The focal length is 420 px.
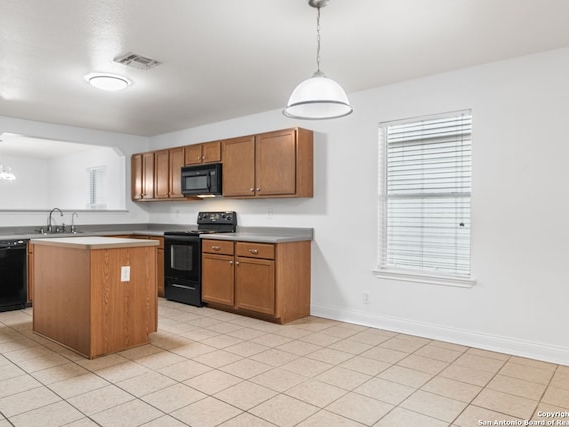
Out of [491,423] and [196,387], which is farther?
[196,387]

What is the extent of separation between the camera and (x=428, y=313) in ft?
12.7

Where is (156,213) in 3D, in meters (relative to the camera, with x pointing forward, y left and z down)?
(6.87, 2.14, 0.00)

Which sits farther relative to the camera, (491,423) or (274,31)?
(274,31)

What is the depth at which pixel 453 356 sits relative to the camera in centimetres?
337

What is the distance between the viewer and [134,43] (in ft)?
10.0

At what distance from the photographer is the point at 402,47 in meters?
3.21

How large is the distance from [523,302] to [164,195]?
4.74 metres

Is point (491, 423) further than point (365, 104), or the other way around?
point (365, 104)

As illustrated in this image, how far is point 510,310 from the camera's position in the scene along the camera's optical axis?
345 cm

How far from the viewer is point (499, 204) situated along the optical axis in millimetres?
3510

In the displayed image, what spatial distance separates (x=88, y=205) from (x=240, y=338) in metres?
6.33

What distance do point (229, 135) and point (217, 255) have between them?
174 centimetres

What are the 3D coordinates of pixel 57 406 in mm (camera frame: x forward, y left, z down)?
(2406, 1334, 1134)

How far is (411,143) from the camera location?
4.07 meters

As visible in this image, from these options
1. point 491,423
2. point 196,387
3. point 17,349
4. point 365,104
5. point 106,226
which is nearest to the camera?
point 491,423

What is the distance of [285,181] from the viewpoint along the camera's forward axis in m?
4.59

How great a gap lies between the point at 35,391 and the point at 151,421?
0.93 m

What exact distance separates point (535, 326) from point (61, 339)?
3.91 metres

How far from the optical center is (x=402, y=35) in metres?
2.99

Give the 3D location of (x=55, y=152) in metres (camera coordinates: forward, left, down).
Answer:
(9.16, 5.13, -1.37)

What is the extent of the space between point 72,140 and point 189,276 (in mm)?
2806

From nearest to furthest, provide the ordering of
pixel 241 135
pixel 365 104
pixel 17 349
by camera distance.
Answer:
pixel 17 349, pixel 365 104, pixel 241 135
